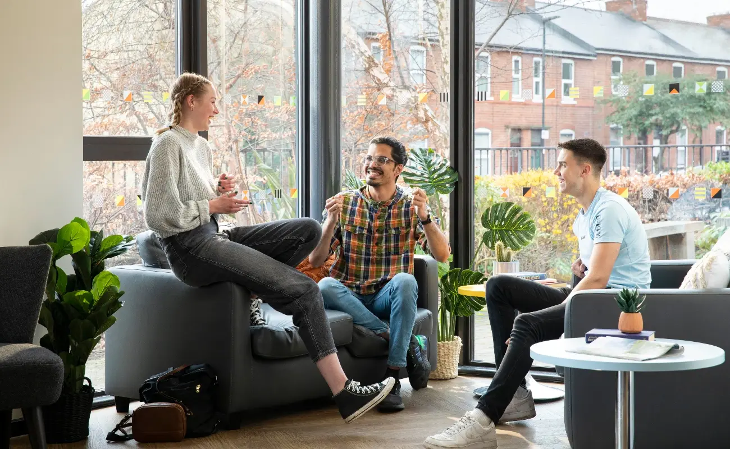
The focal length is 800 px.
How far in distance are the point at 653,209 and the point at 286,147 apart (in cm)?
217

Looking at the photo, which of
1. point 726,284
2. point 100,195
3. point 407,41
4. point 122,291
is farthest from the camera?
point 407,41

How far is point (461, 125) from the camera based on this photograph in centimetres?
471

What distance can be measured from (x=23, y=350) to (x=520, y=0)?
3196 millimetres

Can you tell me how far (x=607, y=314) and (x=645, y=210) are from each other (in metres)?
1.63

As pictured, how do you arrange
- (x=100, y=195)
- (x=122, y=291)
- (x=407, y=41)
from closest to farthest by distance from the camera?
(x=122, y=291)
(x=100, y=195)
(x=407, y=41)

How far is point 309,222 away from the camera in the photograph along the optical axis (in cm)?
356

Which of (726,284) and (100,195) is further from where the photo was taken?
(100,195)

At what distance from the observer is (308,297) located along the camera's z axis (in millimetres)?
3365

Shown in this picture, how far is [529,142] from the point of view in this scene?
4.57 m

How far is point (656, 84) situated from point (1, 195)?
3239 mm

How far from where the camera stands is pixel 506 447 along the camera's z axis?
10.4ft

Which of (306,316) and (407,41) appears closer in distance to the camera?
(306,316)

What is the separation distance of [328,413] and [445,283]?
112 cm

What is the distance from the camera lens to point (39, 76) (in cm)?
352

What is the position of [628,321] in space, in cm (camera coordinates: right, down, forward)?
(84, 31, 255)

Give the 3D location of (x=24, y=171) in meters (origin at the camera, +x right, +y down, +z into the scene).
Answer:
(-1.48, -0.23, 3.48)

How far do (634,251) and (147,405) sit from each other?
2.06m

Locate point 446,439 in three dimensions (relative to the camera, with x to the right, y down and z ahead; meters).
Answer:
(0.31, 0.82, 3.06)

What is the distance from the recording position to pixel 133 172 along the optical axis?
4168mm

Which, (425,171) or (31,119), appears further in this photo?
(425,171)

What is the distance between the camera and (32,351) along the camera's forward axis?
280cm

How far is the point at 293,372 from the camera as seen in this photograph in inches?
141
